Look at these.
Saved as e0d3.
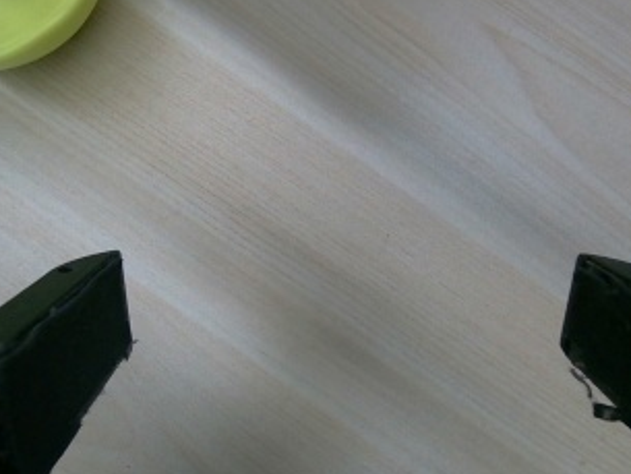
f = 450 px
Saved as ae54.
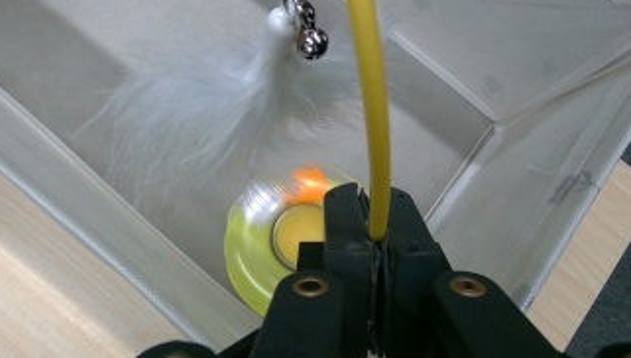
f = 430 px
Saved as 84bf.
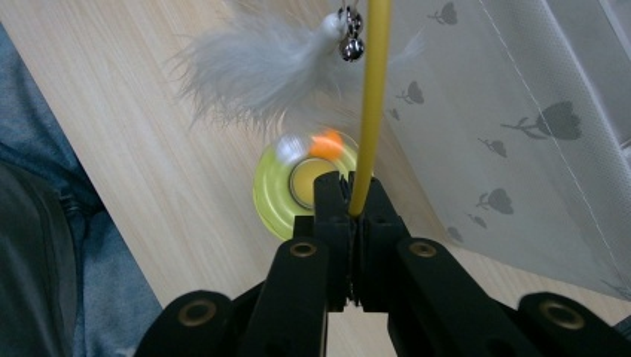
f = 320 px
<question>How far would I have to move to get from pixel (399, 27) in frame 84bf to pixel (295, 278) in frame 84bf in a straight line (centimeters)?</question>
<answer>21.1 centimeters</answer>
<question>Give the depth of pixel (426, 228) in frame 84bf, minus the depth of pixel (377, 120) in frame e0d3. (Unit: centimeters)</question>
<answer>16.4 centimeters</answer>
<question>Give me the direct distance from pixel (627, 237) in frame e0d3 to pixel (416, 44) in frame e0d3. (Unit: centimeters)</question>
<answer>10.6 centimeters</answer>
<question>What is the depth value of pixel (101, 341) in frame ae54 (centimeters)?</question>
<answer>33.2 centimeters</answer>
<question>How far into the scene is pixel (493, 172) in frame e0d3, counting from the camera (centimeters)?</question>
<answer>16.6 centimeters</answer>
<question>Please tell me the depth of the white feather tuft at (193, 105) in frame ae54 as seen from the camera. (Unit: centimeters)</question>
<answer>37.2 centimeters</answer>
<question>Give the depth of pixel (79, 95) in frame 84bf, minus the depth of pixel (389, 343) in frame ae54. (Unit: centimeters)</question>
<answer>22.0 centimeters</answer>
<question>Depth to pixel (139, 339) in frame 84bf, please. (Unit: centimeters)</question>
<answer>32.4 centimeters</answer>
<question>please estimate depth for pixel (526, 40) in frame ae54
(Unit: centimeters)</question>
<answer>30.2 centimeters</answer>
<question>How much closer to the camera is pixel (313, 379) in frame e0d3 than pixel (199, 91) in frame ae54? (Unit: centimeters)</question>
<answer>21.5 centimeters</answer>
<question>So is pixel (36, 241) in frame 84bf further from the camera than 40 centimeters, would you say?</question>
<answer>no</answer>
